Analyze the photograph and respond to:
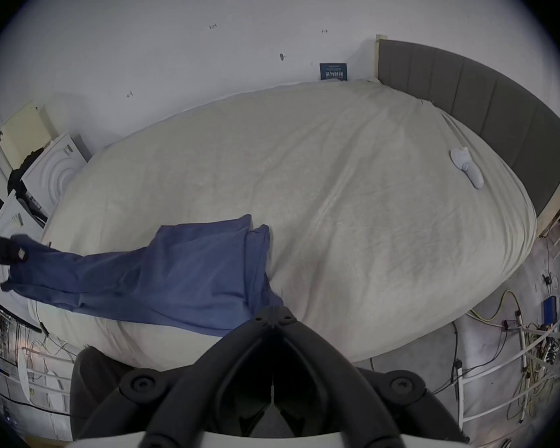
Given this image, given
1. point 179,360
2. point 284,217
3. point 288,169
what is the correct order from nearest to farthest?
point 179,360, point 284,217, point 288,169

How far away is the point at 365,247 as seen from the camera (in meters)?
0.267

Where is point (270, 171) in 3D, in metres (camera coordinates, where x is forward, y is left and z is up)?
(0.397, 0.020, 0.113)

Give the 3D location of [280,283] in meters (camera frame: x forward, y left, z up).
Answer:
(0.250, -0.002, -0.081)

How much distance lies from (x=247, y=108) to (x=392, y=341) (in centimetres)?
90.4

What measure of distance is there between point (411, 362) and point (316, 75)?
149.9 cm

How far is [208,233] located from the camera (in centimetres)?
30.5

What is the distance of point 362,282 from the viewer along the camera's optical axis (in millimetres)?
237

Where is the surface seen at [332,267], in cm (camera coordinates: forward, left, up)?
(25.6, -7.4, -6.1)

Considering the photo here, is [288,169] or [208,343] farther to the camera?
[288,169]

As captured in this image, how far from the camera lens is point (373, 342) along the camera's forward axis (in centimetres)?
20.2

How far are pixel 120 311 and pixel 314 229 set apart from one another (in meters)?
0.372

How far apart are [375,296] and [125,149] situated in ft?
3.828

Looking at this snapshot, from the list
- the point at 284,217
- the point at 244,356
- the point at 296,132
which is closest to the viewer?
the point at 244,356

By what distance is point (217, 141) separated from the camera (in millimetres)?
527

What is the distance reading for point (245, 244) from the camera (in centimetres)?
27.8

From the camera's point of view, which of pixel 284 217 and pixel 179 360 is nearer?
pixel 179 360

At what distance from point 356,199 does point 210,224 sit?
266 millimetres

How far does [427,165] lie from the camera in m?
0.372

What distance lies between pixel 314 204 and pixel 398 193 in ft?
0.573

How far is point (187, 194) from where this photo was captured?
0.383 metres

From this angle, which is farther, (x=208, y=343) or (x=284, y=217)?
(x=284, y=217)

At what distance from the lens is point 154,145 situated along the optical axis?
63.1 cm
